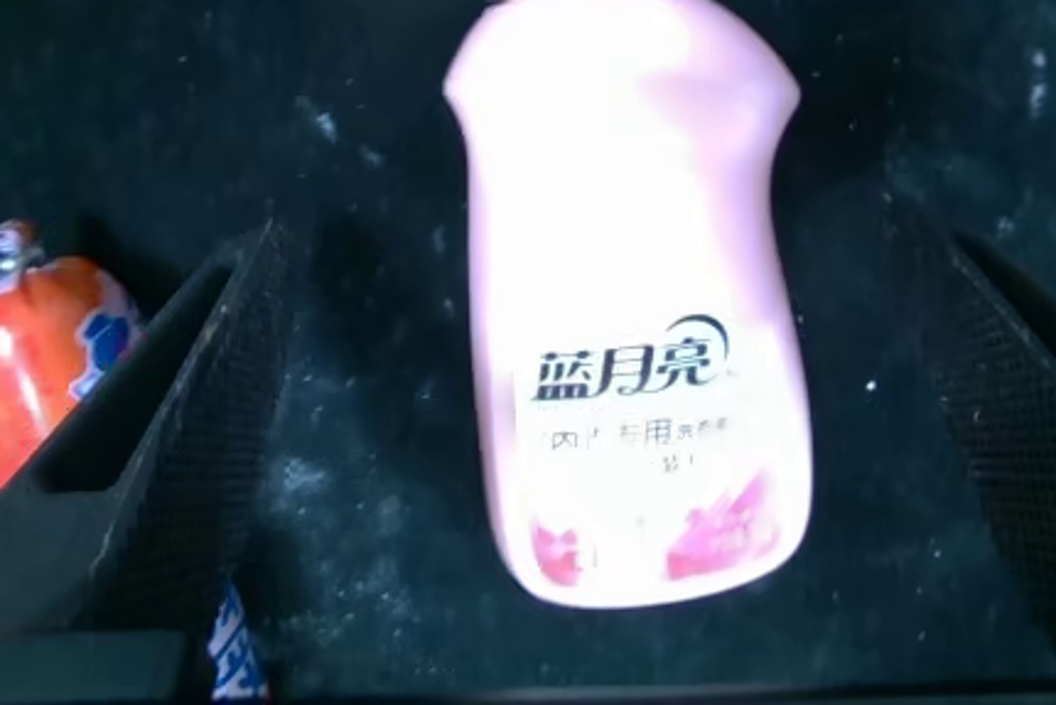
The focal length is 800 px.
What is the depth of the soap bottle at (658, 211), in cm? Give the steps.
Physical span ≈ 4.5 cm
Edges: (469, 218), (769, 207)
Span in the image = √((769 − 469)² + (218 − 207)²) = 300 px
Distance from the camera = focal length × physical span / span in the image = 800 × 4.5 / 300 = 12.0 cm
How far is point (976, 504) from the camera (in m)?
0.159
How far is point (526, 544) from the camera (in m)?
0.124
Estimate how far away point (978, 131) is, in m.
0.139
